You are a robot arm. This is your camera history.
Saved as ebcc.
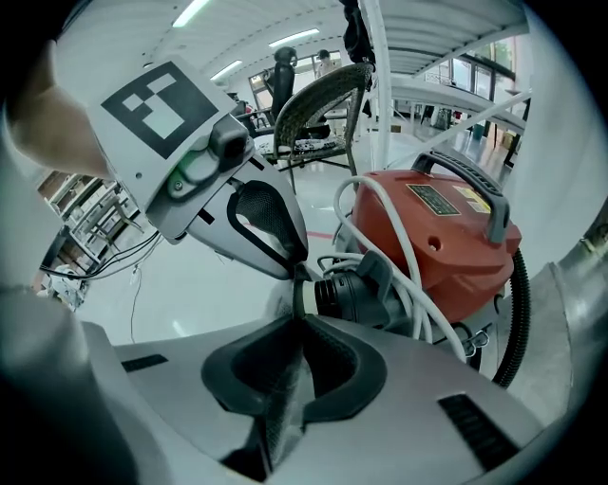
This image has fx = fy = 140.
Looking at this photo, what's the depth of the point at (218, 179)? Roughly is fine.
10 cm
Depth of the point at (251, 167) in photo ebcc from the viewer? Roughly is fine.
12 cm
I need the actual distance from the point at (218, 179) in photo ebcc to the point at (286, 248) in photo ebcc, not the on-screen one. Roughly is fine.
9 cm
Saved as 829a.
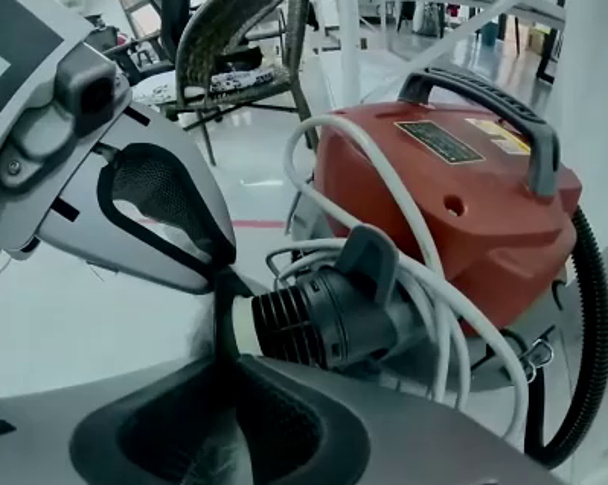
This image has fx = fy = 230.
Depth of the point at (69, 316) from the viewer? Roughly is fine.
47 cm
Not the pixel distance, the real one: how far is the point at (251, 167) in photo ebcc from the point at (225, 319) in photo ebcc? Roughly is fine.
60 cm
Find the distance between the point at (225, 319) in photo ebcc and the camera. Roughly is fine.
50 cm
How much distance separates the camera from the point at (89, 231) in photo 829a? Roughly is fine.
8 cm
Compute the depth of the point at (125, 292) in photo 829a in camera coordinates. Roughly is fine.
54 cm
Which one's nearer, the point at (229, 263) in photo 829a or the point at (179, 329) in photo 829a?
the point at (229, 263) in photo 829a
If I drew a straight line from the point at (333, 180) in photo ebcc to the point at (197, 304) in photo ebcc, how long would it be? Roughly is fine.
117 cm
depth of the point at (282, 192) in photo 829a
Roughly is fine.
78 cm
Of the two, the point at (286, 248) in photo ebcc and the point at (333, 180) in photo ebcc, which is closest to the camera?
the point at (286, 248) in photo ebcc
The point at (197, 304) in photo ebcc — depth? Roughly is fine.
57 cm
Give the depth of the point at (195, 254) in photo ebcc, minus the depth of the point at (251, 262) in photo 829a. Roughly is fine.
19 cm
